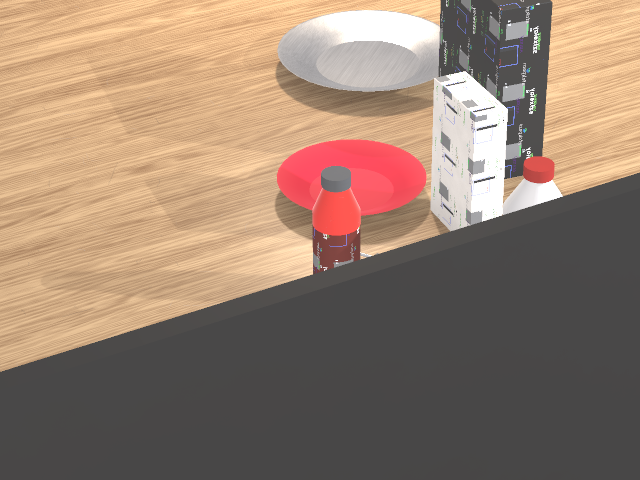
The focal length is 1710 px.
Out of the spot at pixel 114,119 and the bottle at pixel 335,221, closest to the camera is the bottle at pixel 335,221.
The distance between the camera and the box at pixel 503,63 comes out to 6.2 ft.
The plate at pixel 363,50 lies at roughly 7.3 ft from the camera.
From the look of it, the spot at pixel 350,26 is 7.4 ft from the camera.
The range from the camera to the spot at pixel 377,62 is 7.2 ft.
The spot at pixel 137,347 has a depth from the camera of 4.0 ft.
